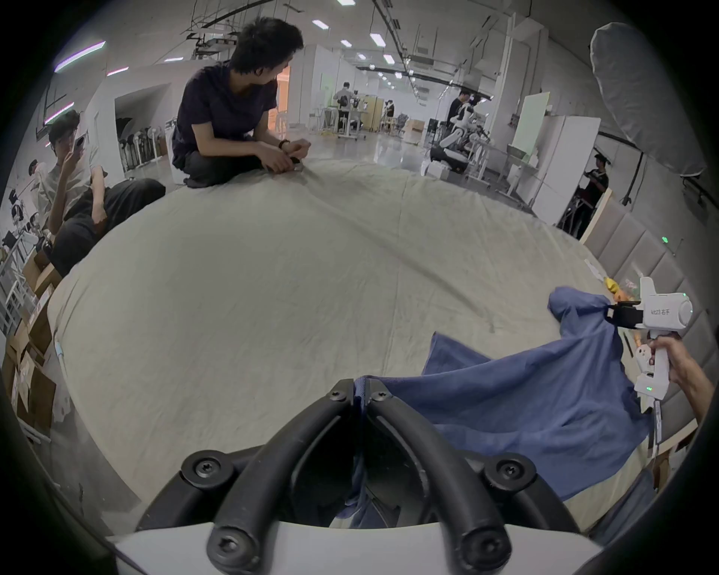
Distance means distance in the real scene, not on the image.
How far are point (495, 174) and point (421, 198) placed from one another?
15.708ft

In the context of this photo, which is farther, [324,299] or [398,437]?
[324,299]

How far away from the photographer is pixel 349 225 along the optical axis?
1.377ft

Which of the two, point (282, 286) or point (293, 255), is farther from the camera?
point (293, 255)

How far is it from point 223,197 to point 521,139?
453.6cm

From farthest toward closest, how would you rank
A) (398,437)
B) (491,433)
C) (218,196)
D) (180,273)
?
(218,196) → (180,273) → (491,433) → (398,437)

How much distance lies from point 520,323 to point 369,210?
1.298 feet

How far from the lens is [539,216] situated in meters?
2.260

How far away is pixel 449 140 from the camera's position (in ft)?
9.592

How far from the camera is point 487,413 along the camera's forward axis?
17.6cm

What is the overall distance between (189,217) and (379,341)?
20.98 inches

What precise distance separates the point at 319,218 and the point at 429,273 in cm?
24.9

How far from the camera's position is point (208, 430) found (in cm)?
14.4

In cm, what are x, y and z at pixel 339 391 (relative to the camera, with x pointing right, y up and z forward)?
(-0.9, -4.7, 8.9)

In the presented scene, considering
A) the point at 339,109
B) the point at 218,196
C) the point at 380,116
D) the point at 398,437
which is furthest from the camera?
the point at 380,116

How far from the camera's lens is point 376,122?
4983 mm

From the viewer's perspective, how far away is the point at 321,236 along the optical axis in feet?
1.245

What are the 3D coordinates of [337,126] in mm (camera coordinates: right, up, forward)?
(-573, 4261, 4548)

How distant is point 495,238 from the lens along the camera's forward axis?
0.494 meters

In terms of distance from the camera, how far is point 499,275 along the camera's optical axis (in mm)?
376

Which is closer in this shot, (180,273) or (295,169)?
(180,273)

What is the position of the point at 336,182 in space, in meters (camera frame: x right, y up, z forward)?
(-0.073, 0.324, 0.603)

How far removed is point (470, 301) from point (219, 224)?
20.10 inches
